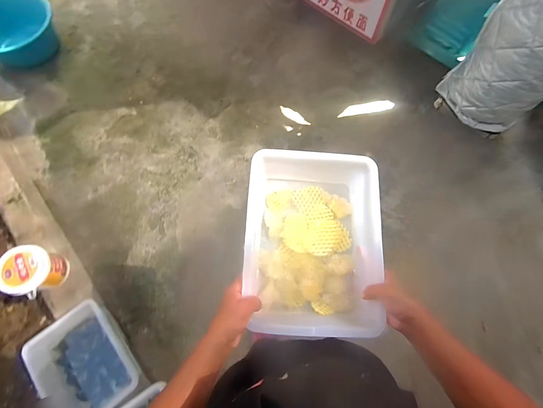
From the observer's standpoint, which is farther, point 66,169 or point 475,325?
point 66,169

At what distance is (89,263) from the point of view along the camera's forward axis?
48.52 inches

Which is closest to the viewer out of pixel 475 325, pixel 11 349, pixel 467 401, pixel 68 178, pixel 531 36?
pixel 467 401

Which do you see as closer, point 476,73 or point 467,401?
point 467,401

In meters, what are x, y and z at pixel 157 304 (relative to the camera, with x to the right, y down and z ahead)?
(-0.506, 0.444, 1.190)

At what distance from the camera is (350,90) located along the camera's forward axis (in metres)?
1.607

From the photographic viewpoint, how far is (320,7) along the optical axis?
1414 mm

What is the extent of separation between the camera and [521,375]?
1201mm

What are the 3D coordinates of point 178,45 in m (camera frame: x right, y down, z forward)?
(-0.599, -1.013, 1.724)

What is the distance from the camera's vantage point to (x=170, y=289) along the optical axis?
1.218m

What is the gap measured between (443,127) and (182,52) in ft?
5.170

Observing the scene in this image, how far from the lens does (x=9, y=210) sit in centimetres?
113.6

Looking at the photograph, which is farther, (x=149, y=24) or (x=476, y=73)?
(x=149, y=24)

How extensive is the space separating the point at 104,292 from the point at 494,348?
177.8 centimetres

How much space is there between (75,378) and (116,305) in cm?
28.7

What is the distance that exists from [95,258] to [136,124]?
762 millimetres

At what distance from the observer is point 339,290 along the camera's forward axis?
0.501m

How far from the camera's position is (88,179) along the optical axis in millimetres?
1404

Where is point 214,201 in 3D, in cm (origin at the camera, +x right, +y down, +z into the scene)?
(-29.3, -1.3, 137.6)

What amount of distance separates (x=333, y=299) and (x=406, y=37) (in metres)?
1.620

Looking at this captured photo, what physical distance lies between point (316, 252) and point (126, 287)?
104.5cm

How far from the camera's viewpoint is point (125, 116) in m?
1.548

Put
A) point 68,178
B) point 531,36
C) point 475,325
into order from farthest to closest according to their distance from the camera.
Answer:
point 68,178, point 475,325, point 531,36
